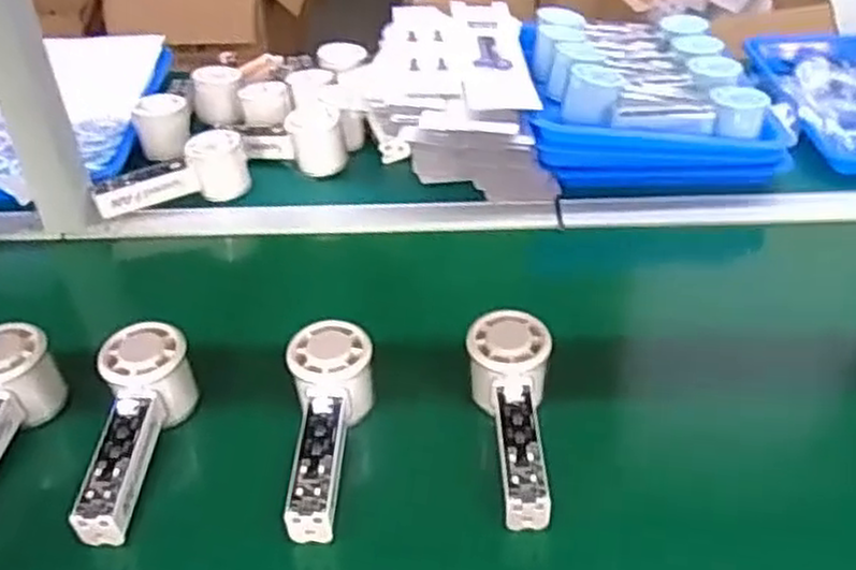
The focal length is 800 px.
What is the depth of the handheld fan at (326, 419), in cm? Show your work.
Endpoints: (329, 320), (328, 543)
Real span: about 15.1 cm
Span in pixels = sqrt((329 - 328)^2 + (543 - 320)^2) = 223 px
Distance = focal length * real span / span in pixels = 800 * 15.1 / 223 = 54.2 cm
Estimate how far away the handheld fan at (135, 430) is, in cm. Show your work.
Endpoints: (157, 321), (118, 547)
Real span: about 15.4 cm
Span in pixels = sqrt((157 - 118)^2 + (547 - 321)^2) = 229 px
Distance = focal length * real span / span in pixels = 800 * 15.4 / 229 = 53.8 cm
